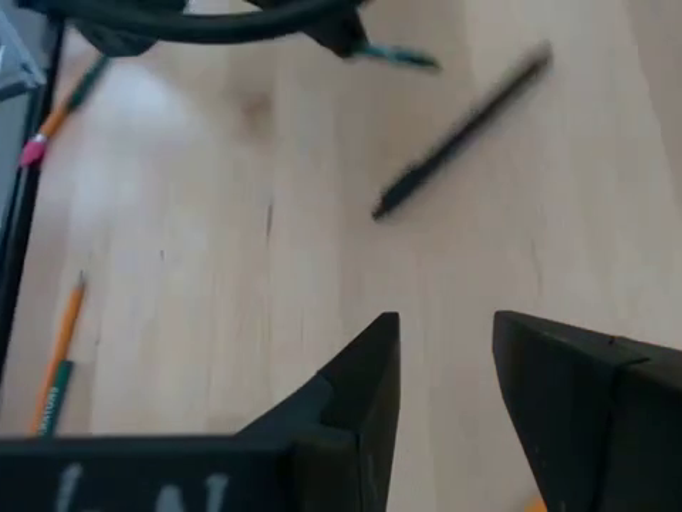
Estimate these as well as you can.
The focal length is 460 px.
Does the end effector have to travel left to line up with the orange pencil near (71, 313)? Write 1 for yes and 0 for no.
Answer:
1
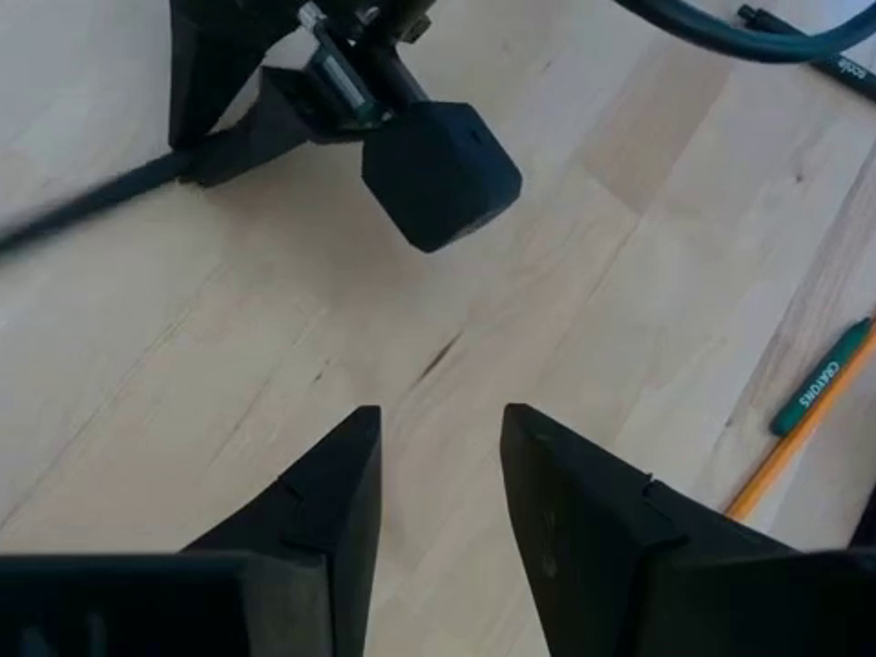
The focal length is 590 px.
Does the end effector have to travel left to line up with the black pen near (847, 72)? Write 1 for yes and 0 for no.
Answer:
0
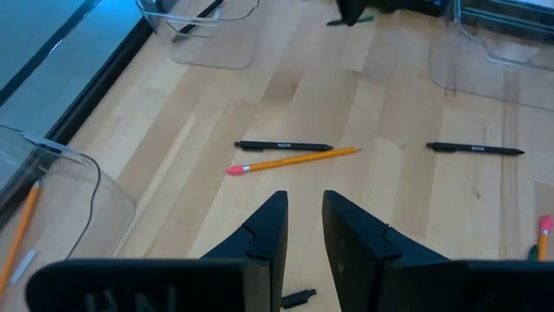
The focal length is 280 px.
Does the end effector have to travel left to line up with the black pen near (439, 146)? Write 1 for yes and 0 for no.
Answer:
0
